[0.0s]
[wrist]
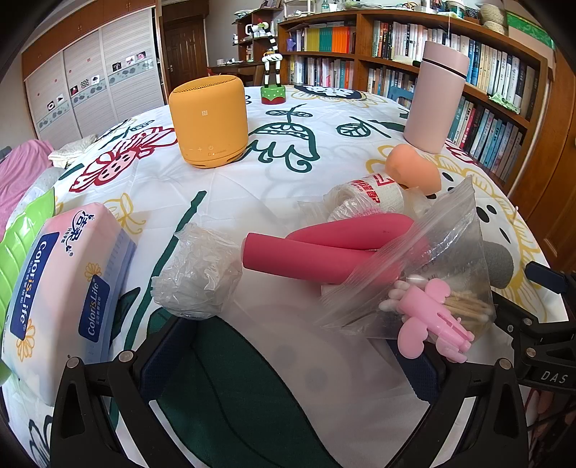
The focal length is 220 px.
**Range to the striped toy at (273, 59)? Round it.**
Approximately 28 cm.

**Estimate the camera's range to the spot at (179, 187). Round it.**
Its depth is about 18 cm.

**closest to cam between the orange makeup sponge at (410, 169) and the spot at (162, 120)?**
Going with the orange makeup sponge at (410, 169).

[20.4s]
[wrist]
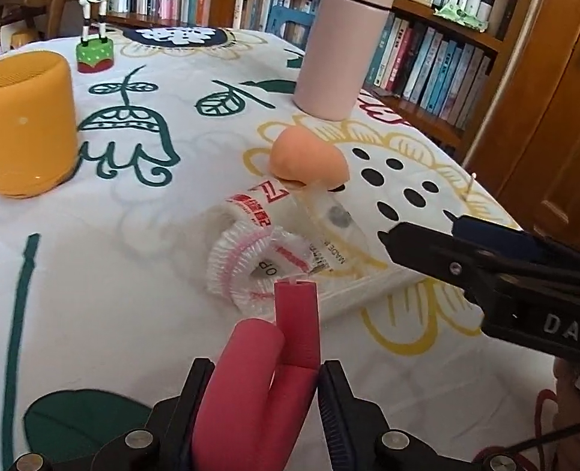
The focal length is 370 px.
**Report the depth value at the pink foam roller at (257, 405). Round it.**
Its depth is about 8 cm.

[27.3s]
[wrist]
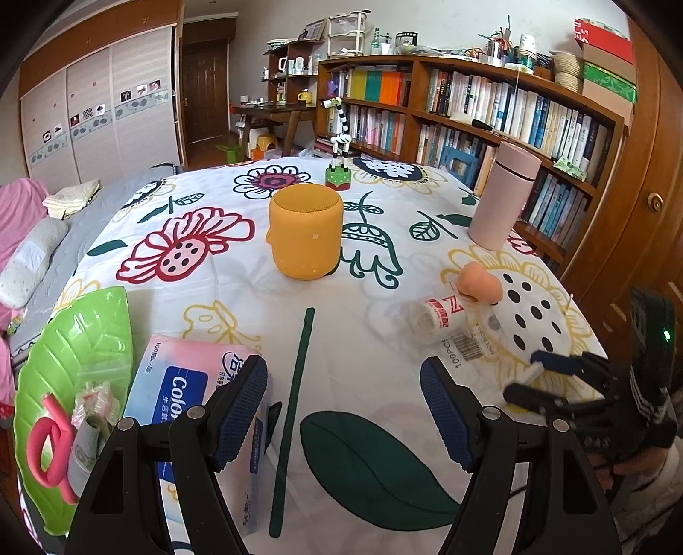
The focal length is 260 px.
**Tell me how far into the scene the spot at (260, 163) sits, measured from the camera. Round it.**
It's roughly 51 cm from the lens.

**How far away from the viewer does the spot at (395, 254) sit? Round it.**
31 cm or so.

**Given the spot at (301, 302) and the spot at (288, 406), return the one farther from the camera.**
That would be the spot at (301, 302).

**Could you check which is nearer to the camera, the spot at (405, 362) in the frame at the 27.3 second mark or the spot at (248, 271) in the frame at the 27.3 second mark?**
It's the spot at (405, 362) in the frame at the 27.3 second mark.

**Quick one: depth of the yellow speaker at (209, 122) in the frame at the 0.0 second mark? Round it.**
It's 16 cm away.

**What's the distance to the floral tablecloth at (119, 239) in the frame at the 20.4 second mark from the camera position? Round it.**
It's about 19 cm away.

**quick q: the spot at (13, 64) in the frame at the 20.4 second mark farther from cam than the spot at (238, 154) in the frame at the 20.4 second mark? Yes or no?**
No

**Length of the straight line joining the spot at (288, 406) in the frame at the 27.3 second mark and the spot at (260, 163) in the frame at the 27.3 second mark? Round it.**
Somewhere around 51 cm.

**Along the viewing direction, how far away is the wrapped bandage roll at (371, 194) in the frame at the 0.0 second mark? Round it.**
Around 12 cm.

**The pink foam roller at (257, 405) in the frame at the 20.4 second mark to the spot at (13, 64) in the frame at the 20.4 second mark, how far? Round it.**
About 23 cm.

